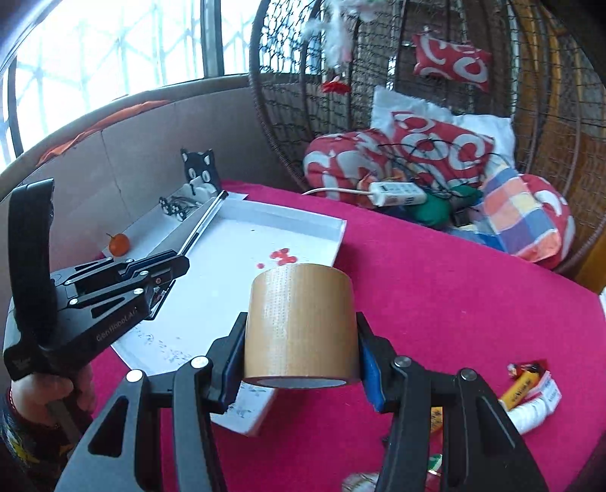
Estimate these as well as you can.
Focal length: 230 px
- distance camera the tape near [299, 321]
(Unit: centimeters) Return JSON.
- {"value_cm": 8.3}
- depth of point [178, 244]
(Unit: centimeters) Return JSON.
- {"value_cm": 35.7}
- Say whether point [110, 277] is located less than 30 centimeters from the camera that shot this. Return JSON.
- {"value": true}
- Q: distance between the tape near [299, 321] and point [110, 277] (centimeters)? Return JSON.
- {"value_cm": 17.5}
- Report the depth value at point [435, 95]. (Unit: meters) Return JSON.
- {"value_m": 0.671}
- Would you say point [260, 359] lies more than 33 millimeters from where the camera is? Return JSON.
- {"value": true}
